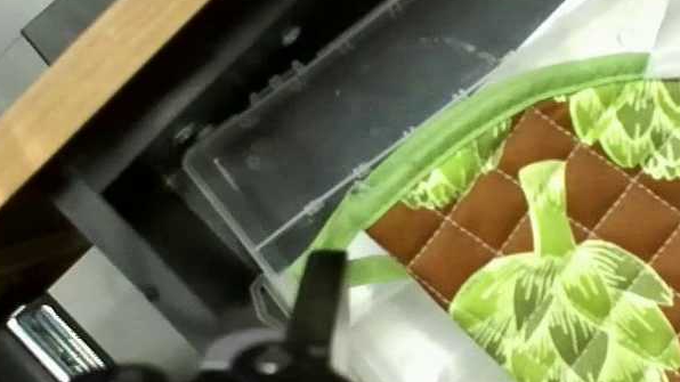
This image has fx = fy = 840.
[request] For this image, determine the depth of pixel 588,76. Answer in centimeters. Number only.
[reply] 25.4
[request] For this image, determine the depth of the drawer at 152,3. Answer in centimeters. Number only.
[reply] 24.6
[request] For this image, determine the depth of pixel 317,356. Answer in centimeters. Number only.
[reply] 12.1
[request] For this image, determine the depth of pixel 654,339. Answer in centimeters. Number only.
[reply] 25.5
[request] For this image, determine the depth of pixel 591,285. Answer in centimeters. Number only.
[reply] 25.7
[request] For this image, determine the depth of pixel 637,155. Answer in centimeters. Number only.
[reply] 25.3
